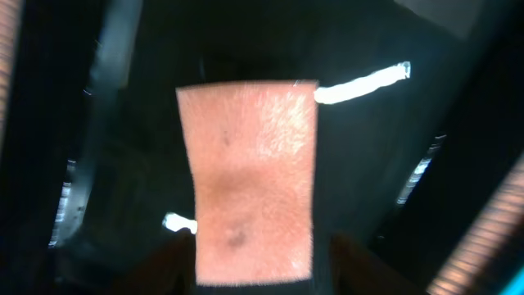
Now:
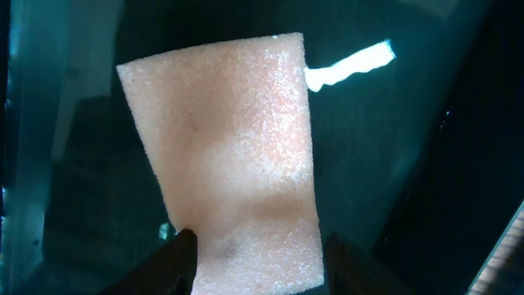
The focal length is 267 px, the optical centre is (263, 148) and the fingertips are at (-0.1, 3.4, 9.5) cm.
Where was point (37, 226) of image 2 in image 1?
[84, 195]
